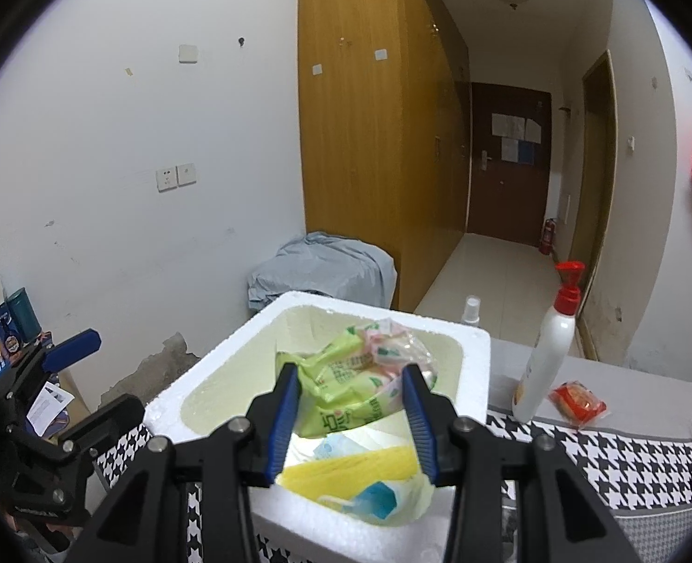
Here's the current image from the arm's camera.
1. Checking: how far is the white pump bottle at (547, 353) from my camera right now? Round it. Reply in plain English.
The distance between the camera and the white pump bottle at (547, 353) comes out to 23 cm.
2. From the small red packet at (578, 399), how far is the white pump bottle at (547, 353)? Round it. Reply in plain English.
The distance separating the small red packet at (578, 399) and the white pump bottle at (547, 353) is roughly 13 cm.
3. Is the small red packet at (578, 399) nearer than 45 cm to the camera or not? Reply YES or NO.
YES
4. distance from camera to the open white foam box at (202, 385)? Round it. Reply in plain English.
The depth at the open white foam box at (202, 385) is 15 cm.
5. How far off is the surface at (452, 282) from whoever took this picture? Round it. Reply in plain English.
The distance between the lens and the surface at (452, 282) is 228 cm.
6. Say the depth of the surface at (137, 411). Round it. Reply in plain English.
The surface at (137, 411) lies at roughly 10 cm from the camera.
7. How far off is the surface at (252, 140) from whoever took this picture? Round it. Reply in plain English.
Judging by eye, the surface at (252, 140) is 117 cm from the camera.
